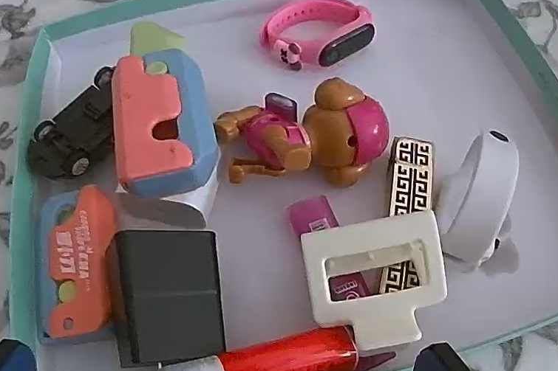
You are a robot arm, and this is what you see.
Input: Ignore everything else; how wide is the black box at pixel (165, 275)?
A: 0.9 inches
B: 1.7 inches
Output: B
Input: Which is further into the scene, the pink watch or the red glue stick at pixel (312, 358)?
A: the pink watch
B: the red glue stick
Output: A
